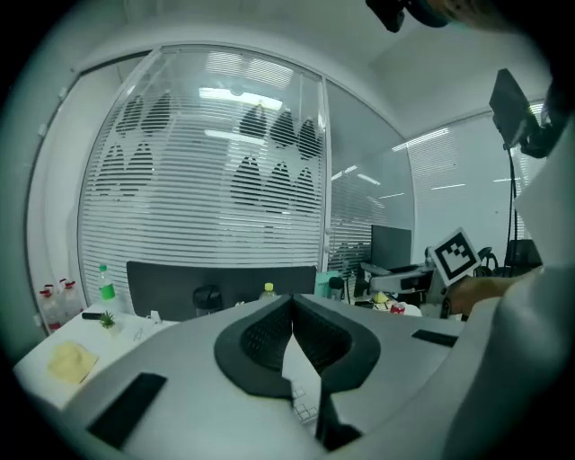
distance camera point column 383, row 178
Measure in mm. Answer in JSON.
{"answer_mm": 919}

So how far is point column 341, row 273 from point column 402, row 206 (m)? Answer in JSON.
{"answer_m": 0.928}

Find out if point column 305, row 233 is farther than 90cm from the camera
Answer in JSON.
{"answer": false}

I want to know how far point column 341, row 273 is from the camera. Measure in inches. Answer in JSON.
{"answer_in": 30.1}

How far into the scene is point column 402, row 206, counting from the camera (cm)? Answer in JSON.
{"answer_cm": 104.4}

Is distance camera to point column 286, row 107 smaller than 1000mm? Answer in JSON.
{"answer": true}

